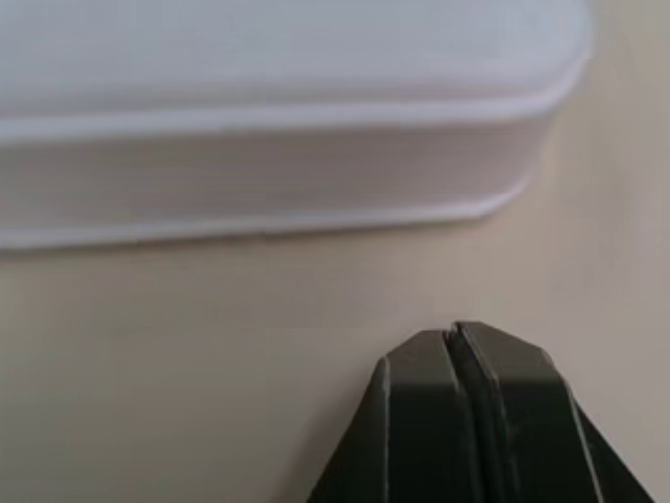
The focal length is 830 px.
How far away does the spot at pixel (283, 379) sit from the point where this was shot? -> 10 cm
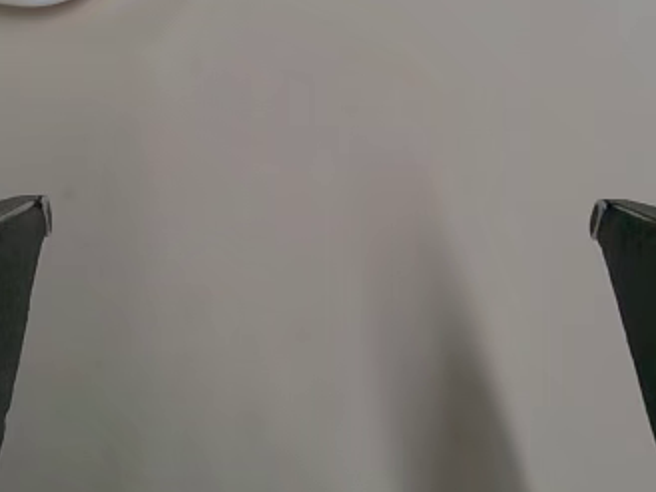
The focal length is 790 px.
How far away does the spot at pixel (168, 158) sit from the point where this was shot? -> 14 cm
